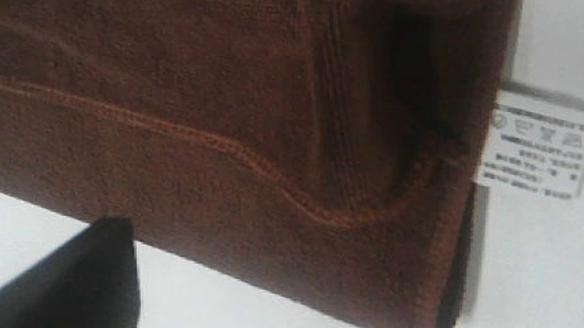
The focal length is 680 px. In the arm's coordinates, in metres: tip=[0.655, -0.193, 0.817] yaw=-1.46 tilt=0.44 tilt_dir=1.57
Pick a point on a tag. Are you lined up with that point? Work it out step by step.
Tag: pixel (536, 141)
Where the gripper would land: (460, 138)
Error right in the picture ≈ 0.018 m
Error up in the picture ≈ 0.000 m
Picture right, in the arm's axes = (cos(yaw), sin(yaw)) = (cos(-1.46), sin(-1.46)) = (0.111, -0.994)
Picture up, in the arm's axes = (-sin(yaw), cos(yaw)) = (0.994, 0.111)
Move = error right × picture right + error up × picture up = 0.018 × (0.111, -0.994) + 0.000 × (0.994, 0.111) = (0.002, -0.018) m
Target = tip + move = (0.655, -0.193) + (0.002, -0.018) = (0.657, -0.211) m
Length of the move = √(0.002² + (-0.018)²) = 0.018 m
Lined up (within 0.02 m)? 0.018 < 0.02, so yes
